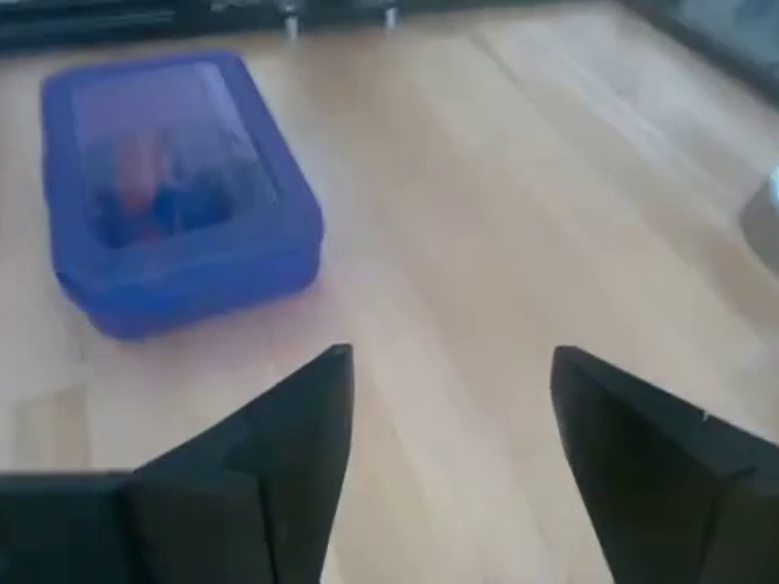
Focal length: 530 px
In the end effector's frame, the box at (x=180, y=187)'s up/down displacement from the approach line is 2 mm up.
In the gripper's forward direction, the gap from the tips to the box at (x=180, y=187) measures 225 mm.
